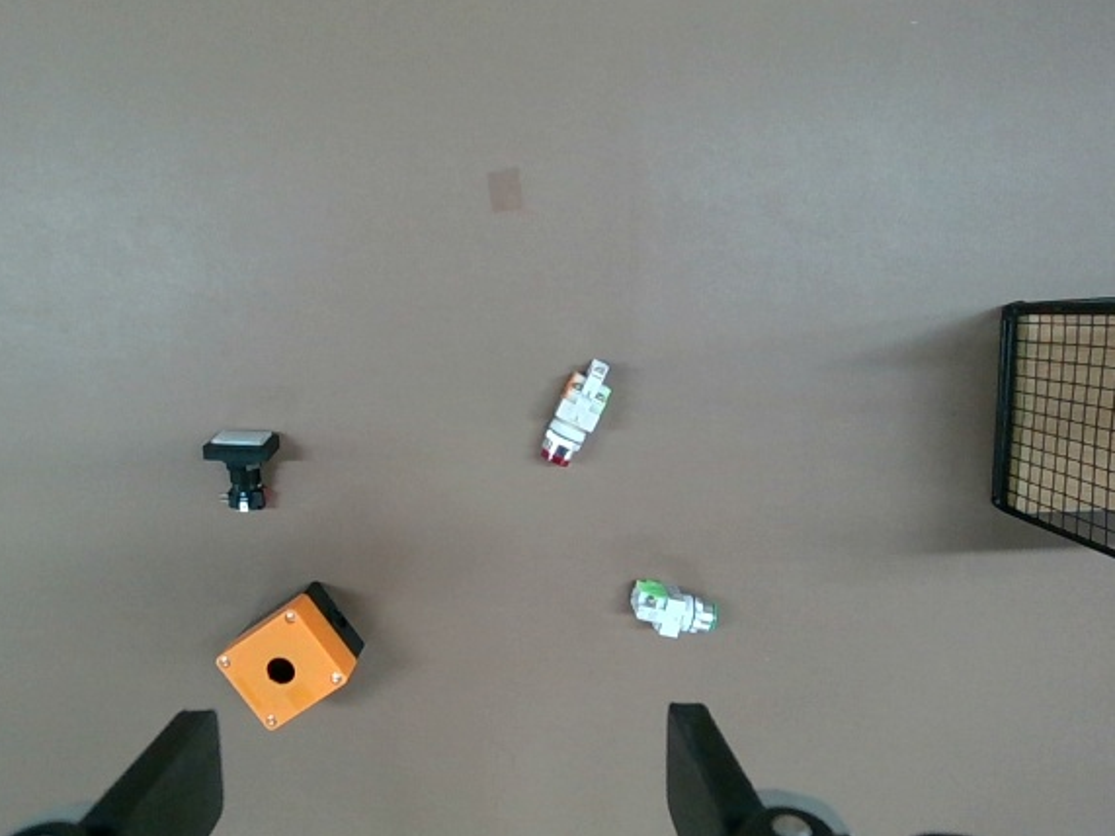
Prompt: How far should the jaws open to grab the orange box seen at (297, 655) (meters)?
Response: For the orange box seen at (297, 655), the width is 0.095m.

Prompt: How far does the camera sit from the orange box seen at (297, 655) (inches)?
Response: Looking through the camera, the orange box seen at (297, 655) is about 22.2in away.

